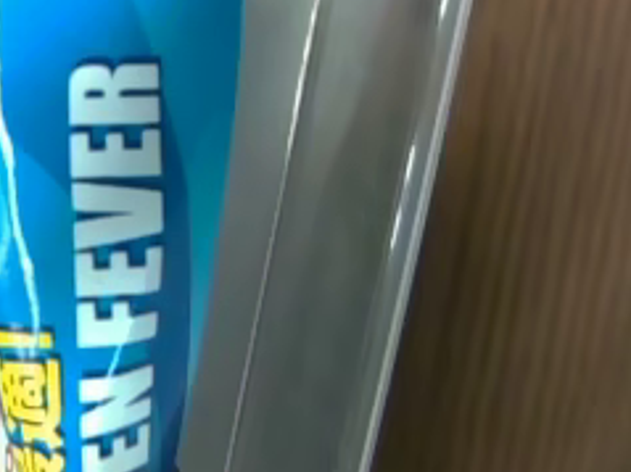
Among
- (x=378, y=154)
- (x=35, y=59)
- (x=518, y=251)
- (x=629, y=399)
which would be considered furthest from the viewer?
(x=629, y=399)

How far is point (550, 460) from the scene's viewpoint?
27.6 centimetres

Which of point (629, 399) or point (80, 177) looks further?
point (629, 399)

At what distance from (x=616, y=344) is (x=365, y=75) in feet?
0.376

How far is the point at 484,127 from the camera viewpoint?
240 millimetres

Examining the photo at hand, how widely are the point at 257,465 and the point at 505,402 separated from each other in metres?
0.075

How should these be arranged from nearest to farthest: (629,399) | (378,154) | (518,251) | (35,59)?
1. (35,59)
2. (378,154)
3. (518,251)
4. (629,399)

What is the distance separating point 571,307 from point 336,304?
0.238ft

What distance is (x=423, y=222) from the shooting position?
239 millimetres

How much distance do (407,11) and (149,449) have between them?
181 mm

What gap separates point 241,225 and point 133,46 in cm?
16.3

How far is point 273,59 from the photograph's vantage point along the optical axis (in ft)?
0.691

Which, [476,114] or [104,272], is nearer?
[104,272]

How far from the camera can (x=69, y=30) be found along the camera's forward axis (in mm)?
52

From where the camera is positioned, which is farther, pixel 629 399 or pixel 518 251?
pixel 629 399

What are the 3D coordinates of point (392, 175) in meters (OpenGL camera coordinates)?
(0.018, 0.016, -0.232)

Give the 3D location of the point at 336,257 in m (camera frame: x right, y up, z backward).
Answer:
(0.004, -0.005, -0.230)

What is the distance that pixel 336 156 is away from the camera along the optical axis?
22.4cm

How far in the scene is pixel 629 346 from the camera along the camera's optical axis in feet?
0.913

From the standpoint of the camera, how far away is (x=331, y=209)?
227mm

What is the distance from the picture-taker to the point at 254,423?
0.760 ft

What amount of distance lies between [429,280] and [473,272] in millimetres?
14

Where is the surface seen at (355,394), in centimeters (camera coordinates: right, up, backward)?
(0.9, -4.3, -24.3)
